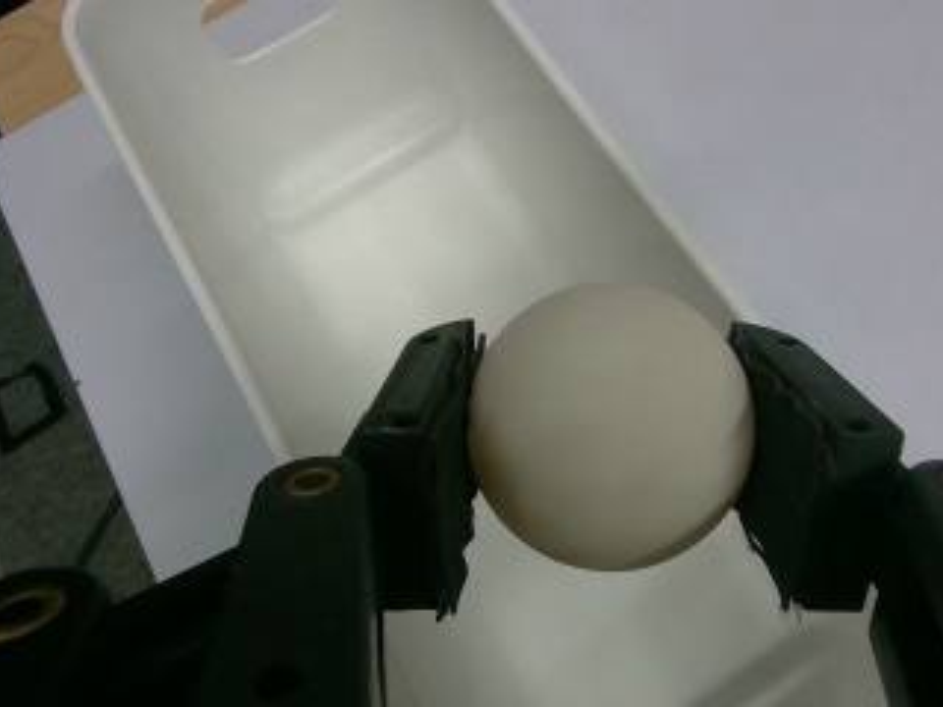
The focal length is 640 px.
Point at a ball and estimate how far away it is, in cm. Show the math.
Position in the image: (608, 405)
Opposite edges: (611, 287), (611, 570)
Size in the image = 570 − 287 = 283 px
Actual size ≈ 4.0 cm
Depth = focal length × actual size / size in the image = 640 × 4.0 / 283 = 9.0 cm
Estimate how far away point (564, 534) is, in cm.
8.5
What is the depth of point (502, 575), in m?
0.206
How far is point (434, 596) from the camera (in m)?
0.081
